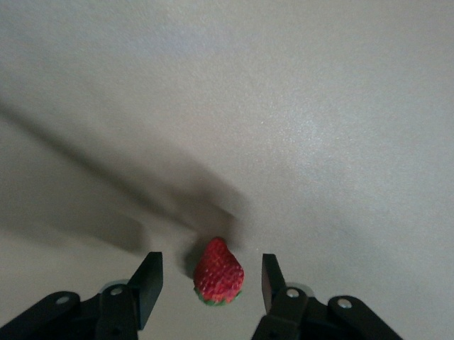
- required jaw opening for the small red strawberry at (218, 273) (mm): 27
